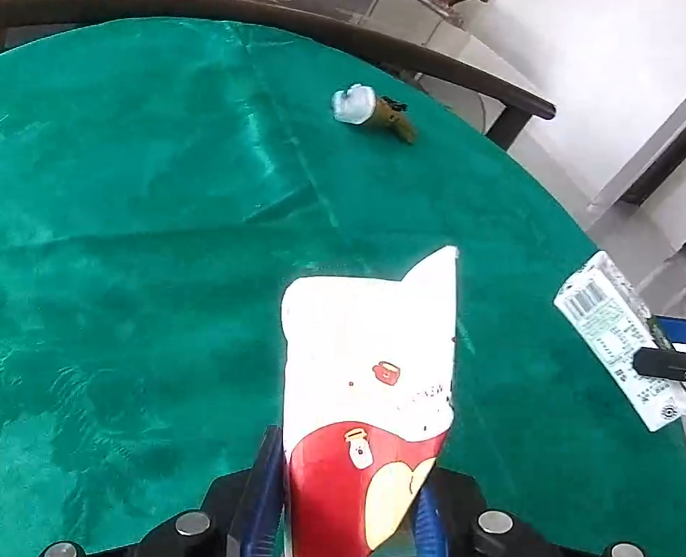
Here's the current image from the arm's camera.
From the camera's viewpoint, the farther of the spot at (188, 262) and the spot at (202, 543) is the spot at (188, 262).
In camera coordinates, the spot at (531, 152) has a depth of 2292mm.
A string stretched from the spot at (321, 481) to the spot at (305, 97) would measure 344mm.
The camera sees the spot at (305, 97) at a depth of 368mm.
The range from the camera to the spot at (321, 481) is 92mm.
